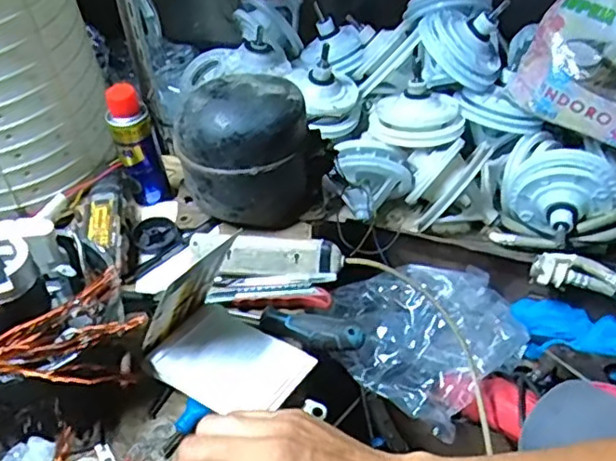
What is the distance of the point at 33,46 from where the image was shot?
2.273 feet

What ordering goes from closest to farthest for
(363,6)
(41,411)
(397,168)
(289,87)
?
(41,411)
(289,87)
(397,168)
(363,6)

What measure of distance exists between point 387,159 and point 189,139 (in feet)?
1.215

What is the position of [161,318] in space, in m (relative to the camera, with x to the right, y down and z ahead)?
(-0.136, 0.081, 0.570)

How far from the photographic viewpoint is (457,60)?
0.923 metres

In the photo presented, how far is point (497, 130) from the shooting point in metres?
0.950

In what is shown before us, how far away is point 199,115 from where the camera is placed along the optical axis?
69.4 centimetres

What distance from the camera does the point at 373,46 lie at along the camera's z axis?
101.5cm

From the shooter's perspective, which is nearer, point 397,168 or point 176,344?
point 176,344

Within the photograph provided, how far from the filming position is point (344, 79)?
3.352 ft

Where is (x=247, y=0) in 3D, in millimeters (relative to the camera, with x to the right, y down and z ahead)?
(-109, -418, 1119)

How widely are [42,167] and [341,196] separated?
1.454 ft

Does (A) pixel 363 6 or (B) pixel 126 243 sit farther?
(A) pixel 363 6

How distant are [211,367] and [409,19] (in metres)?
0.687

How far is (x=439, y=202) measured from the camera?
3.128 ft

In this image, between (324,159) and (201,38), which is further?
(201,38)

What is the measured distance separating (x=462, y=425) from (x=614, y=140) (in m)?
0.438

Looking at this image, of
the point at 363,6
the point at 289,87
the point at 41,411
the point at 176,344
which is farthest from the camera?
the point at 363,6

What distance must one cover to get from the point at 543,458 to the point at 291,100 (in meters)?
0.470

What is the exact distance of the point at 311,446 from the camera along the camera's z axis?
13.50 inches

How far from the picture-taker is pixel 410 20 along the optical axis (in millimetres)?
1018

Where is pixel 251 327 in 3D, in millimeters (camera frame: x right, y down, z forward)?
(-60, 104, 660)

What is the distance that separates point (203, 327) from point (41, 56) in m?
0.364
